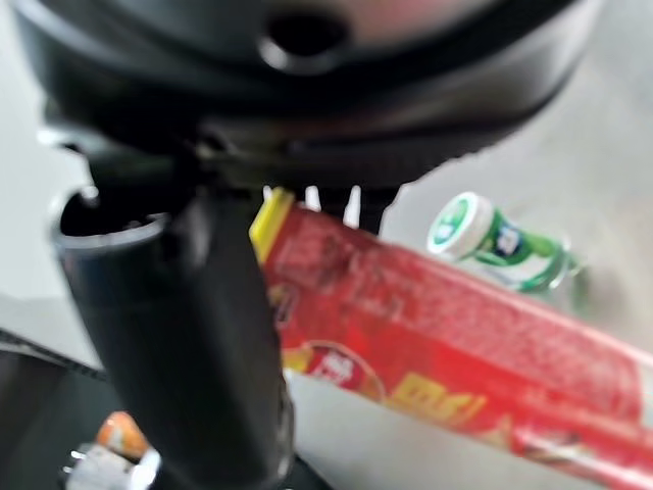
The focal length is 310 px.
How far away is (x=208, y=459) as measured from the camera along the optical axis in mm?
69

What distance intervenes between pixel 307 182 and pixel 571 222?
26.5cm

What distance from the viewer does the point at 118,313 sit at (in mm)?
52

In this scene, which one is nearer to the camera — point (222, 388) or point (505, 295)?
point (222, 388)

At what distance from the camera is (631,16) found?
0.268m

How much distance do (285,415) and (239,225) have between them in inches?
2.16

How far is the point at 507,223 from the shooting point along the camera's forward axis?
0.199 m

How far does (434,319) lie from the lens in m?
0.089

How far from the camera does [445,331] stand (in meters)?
0.088

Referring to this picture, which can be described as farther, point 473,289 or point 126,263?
point 473,289

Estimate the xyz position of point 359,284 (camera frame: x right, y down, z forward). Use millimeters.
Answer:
(10, 8, 88)

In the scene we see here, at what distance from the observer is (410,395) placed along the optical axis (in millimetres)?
88

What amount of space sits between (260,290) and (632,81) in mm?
345

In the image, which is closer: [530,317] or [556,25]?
[556,25]

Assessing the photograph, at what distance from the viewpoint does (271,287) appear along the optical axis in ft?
0.287

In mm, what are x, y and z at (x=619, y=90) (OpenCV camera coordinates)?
(245, -137, 252)

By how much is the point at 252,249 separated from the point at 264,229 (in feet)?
0.076

